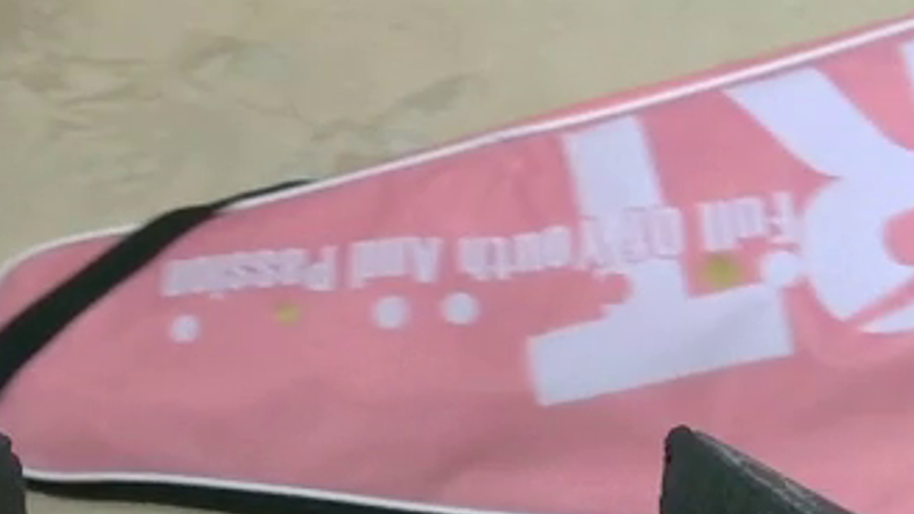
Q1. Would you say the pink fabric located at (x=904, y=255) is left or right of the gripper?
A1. Right for the pink fabric located at (x=904, y=255).

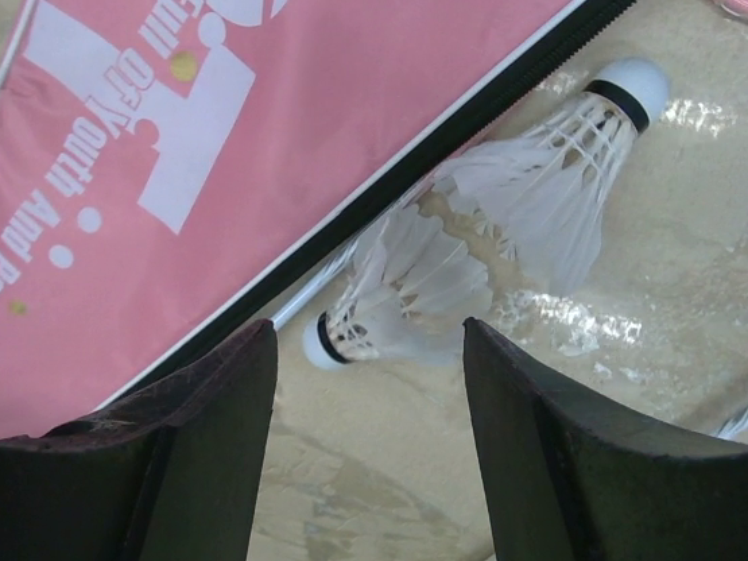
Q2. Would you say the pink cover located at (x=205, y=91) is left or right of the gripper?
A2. Left for the pink cover located at (x=205, y=91).

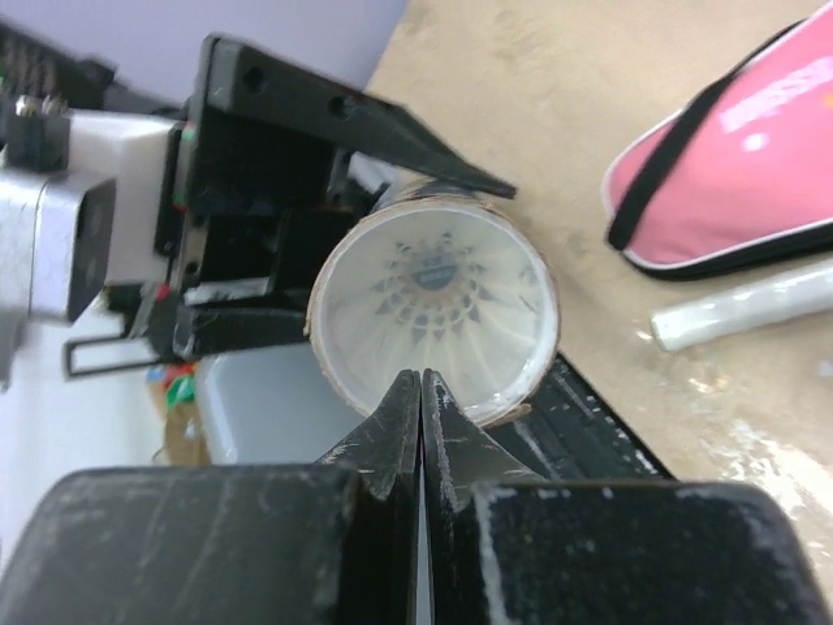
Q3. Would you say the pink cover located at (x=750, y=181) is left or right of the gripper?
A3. Right for the pink cover located at (x=750, y=181).

